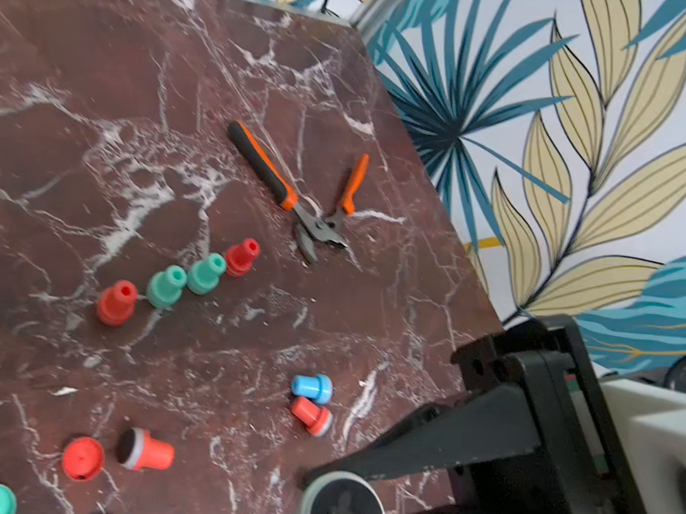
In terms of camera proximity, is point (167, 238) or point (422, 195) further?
point (422, 195)

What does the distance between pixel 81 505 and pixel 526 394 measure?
10.69 inches

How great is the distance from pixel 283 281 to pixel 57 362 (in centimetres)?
23.7

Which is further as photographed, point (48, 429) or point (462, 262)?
point (462, 262)

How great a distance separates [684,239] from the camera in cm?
65.8

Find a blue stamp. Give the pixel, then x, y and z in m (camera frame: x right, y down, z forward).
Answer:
(312, 388), at (-0.031, 0.117, 0.397)

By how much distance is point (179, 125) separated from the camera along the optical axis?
0.44 meters

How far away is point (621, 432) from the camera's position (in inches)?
6.10

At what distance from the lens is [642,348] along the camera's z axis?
0.70m

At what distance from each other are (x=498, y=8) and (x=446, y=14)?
0.08 meters

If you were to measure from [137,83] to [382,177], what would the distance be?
373mm

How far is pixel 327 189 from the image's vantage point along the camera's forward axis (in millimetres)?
571

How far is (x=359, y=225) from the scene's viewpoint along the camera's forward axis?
0.59 meters

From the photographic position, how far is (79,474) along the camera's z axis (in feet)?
0.81

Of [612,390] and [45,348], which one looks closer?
[612,390]

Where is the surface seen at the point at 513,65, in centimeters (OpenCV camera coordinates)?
(24.7, -27.0, 74.8)

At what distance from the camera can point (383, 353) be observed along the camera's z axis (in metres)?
0.52

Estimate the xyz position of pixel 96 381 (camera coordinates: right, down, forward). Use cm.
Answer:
(-18.3, 8.6, 28.0)
